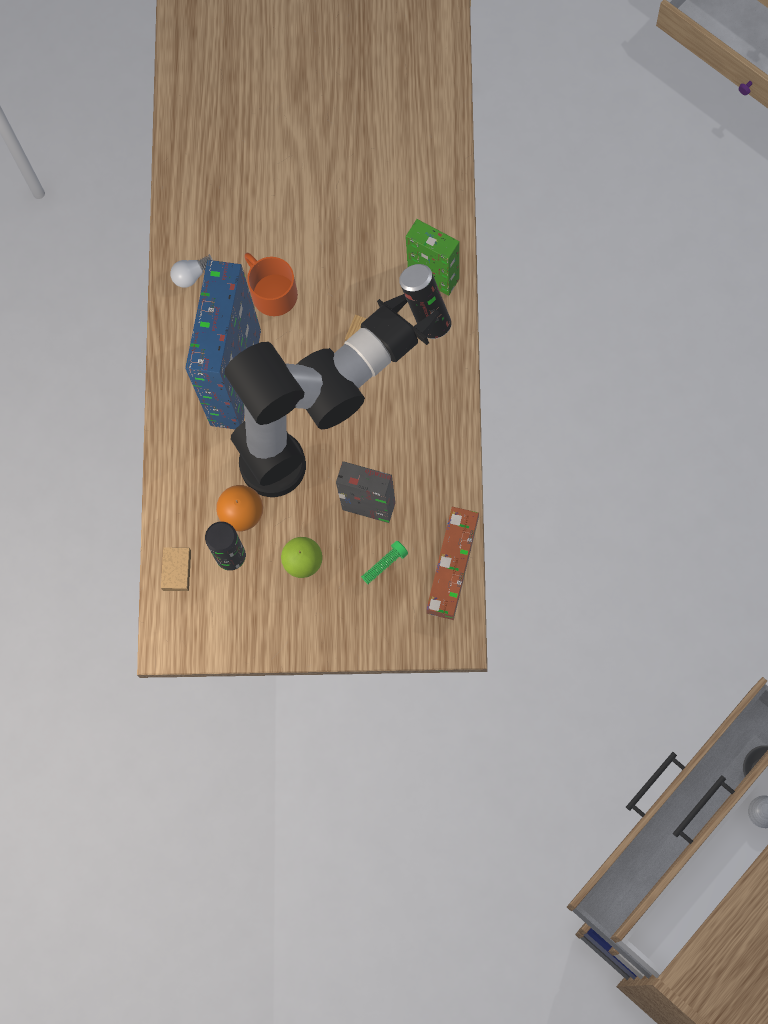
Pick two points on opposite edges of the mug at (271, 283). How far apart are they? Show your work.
Actual size ≈ 10.5 cm
Edge pixels: (265, 257), (278, 315)
Size in the image = √((278 − 265)² + (315 − 257)²) = 59 px
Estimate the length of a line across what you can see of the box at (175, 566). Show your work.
Actual size ≈ 7.4 cm
Edge pixels: (174, 590), (177, 547)
Size in the image = √((177 − 174)² + (590 − 547)²) = 43 px
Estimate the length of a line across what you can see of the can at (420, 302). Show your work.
Actual size ≈ 5.0 cm
Edge pixels: (410, 307), (440, 295)
Size in the image = √((440 − 410)² + (307 − 295)²) = 32 px
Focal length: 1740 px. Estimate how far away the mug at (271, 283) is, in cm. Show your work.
Distance = focal length × actual size / size in the image = 1740 × 10.5 / 59 = 309.7 cm
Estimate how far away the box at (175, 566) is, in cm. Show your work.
Distance = focal length × actual size / size in the image = 1740 × 7.4 / 43 = 299.4 cm
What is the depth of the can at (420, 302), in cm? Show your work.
Distance = focal length × actual size / size in the image = 1740 × 5.0 / 32 = 271.9 cm
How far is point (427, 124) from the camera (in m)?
3.194
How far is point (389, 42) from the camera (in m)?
3.242
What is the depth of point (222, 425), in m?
3.039
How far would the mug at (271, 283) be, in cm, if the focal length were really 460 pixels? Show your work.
Distance = focal length × actual size / size in the image = 460 × 10.5 / 59 = 81.9 cm
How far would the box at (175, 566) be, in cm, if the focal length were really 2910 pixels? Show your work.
Distance = focal length × actual size / size in the image = 2910 × 7.4 / 43 = 500.8 cm
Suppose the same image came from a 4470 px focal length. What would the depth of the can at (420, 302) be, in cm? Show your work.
Distance = focal length × actual size / size in the image = 4470 × 5.0 / 32 = 698.4 cm
